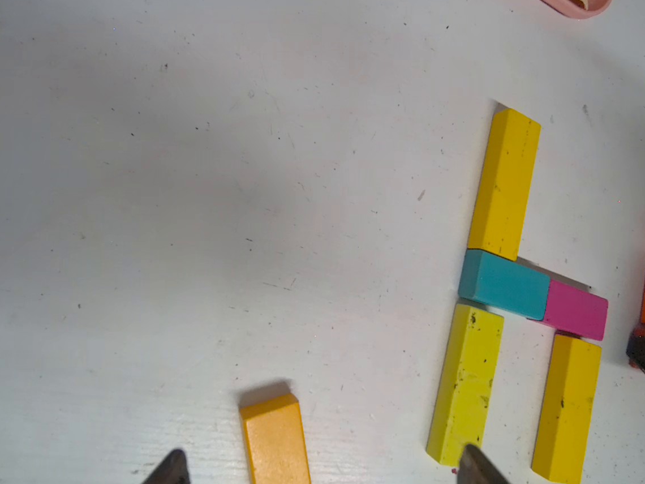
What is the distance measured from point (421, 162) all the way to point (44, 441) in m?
0.236

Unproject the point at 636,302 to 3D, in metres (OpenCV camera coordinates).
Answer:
(0.251, 0.045, 0.304)

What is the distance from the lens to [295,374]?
204mm

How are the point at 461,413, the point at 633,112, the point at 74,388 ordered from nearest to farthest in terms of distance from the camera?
1. the point at 74,388
2. the point at 461,413
3. the point at 633,112

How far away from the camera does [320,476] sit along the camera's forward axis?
20.7 cm

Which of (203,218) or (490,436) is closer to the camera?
(203,218)

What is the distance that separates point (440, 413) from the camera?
22.8cm

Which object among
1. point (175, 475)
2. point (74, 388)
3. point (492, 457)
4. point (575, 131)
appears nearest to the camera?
point (175, 475)

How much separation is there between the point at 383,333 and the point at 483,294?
2.61 inches

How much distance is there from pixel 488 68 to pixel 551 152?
0.247 feet

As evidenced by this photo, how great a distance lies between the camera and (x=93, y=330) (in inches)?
6.79

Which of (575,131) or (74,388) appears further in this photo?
(575,131)

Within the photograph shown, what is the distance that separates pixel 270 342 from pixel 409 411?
9.6 centimetres

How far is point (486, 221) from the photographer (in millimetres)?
238

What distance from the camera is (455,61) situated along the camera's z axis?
0.251m

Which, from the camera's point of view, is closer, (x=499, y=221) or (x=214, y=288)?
(x=214, y=288)

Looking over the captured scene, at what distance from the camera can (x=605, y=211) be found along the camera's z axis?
0.295 metres

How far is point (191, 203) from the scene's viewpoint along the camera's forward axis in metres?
0.190

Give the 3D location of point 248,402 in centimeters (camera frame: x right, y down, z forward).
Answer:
(-3.8, 7.8, 19.5)

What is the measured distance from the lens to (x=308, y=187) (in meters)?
0.212

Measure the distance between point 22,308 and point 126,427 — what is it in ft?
0.222

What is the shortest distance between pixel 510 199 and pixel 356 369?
0.460 ft

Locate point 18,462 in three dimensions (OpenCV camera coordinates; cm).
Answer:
(-13.1, 8.9, 16.0)
